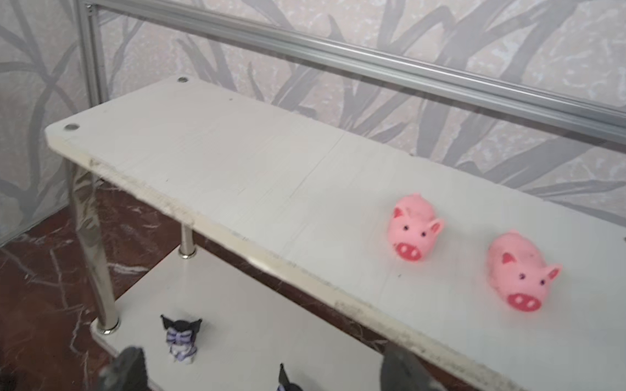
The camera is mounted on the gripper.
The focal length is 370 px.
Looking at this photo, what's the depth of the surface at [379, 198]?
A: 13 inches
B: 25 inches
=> A
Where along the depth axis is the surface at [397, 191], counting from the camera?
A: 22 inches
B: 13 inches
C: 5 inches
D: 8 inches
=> B
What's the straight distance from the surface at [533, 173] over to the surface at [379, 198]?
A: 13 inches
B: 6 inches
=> A
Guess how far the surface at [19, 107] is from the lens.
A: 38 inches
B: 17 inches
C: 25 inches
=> C
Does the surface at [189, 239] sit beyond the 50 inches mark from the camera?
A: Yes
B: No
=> B
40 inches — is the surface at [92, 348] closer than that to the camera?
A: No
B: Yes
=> B
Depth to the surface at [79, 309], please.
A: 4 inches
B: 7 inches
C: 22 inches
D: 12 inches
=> C
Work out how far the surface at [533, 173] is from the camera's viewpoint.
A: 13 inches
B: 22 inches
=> B
